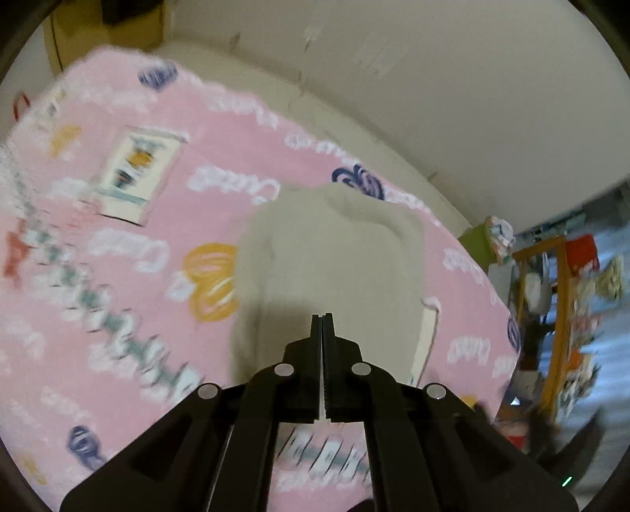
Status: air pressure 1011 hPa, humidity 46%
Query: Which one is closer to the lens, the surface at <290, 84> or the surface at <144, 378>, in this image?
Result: The surface at <144, 378>.
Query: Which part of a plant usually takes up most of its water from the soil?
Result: The roots usually take up most of a plant's water.
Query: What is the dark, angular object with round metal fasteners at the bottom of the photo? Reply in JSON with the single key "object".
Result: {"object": "gripper"}
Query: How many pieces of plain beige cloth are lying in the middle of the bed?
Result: One piece
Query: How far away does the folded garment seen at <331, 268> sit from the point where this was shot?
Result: Roughly 353 mm.
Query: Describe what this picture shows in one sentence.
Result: A black gripper reaches over a bed with a patterned pink cover, where a plain beige cloth is lying, with a pale wall behind and a cluttered shelf off to the right.
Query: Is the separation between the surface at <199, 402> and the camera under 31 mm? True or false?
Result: False.
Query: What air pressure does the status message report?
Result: The reported air pressure is 1011 hPa.
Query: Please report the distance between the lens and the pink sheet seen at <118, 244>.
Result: Roughly 267 mm.
